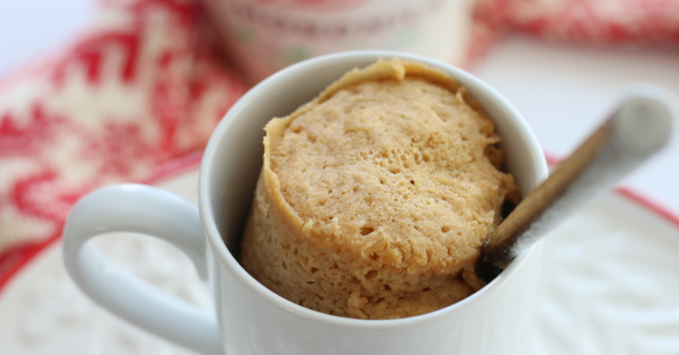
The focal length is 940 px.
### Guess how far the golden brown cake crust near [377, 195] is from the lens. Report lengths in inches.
I'd say 8.5 in.

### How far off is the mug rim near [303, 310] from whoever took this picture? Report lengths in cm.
Its depth is about 20.1 cm.

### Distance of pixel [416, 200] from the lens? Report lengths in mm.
It's roughly 217 mm from the lens.

